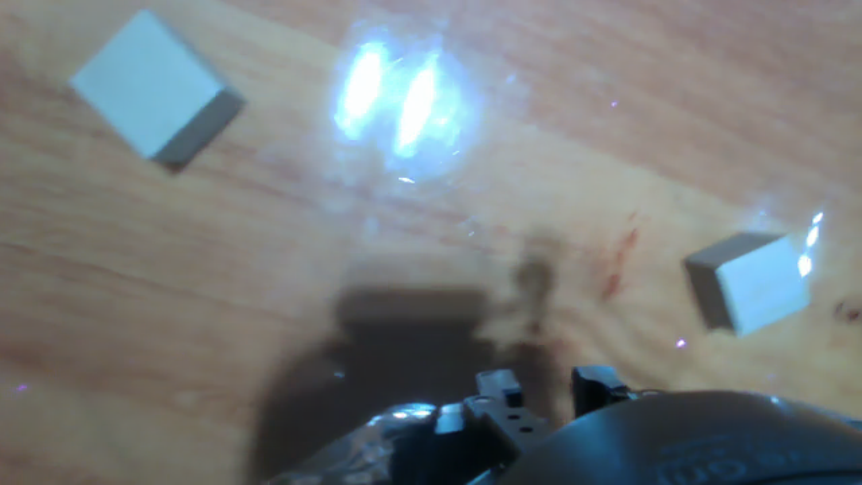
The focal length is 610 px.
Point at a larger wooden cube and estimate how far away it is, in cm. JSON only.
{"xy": [147, 99], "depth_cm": 33.9}
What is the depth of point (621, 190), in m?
0.427
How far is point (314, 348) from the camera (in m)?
0.419
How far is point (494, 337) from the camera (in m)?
0.429
